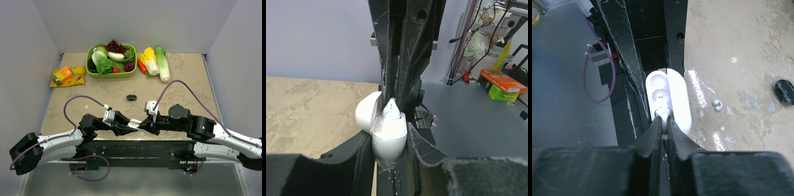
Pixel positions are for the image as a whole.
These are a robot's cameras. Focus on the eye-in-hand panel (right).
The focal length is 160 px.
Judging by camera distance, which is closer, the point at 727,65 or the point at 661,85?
the point at 661,85

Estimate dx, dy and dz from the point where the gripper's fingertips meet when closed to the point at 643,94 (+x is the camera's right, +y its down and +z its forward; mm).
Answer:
(-20, -24, 6)

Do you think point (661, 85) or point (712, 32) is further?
point (712, 32)

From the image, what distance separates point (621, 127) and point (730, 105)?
11.03 inches

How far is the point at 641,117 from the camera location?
1.361 feet

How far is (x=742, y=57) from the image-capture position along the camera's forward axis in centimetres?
44.0

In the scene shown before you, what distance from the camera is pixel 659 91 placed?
0.152m

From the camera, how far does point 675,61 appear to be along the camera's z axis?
0.503 ft

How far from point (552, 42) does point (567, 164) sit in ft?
2.149

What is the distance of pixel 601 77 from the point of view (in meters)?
0.466

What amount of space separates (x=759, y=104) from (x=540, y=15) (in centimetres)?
78.1

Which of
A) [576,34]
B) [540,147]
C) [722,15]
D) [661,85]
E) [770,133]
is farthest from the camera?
[576,34]

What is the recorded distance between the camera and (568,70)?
0.491m

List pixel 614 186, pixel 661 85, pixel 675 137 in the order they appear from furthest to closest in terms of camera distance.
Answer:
pixel 661 85, pixel 675 137, pixel 614 186

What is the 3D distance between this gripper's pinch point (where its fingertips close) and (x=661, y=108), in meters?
0.012

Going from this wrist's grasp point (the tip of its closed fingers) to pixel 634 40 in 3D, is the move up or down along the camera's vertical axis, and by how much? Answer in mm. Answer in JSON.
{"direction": "up", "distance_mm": 75}

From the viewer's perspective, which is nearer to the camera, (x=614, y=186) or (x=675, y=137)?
(x=614, y=186)

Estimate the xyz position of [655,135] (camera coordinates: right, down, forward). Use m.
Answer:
(-0.006, 0.021, 0.096)

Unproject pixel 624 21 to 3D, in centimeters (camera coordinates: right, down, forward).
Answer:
(-3.6, -6.8, 13.7)

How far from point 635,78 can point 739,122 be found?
320mm

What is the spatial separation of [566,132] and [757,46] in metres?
0.576

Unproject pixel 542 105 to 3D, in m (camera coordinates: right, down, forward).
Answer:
(-0.360, 0.013, 0.463)

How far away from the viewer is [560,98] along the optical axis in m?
0.463

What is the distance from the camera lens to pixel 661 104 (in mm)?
149

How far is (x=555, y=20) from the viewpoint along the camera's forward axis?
56.7 centimetres

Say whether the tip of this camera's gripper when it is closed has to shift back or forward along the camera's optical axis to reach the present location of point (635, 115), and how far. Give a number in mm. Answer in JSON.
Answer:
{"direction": "forward", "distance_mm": 269}

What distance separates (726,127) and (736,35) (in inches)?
10.79
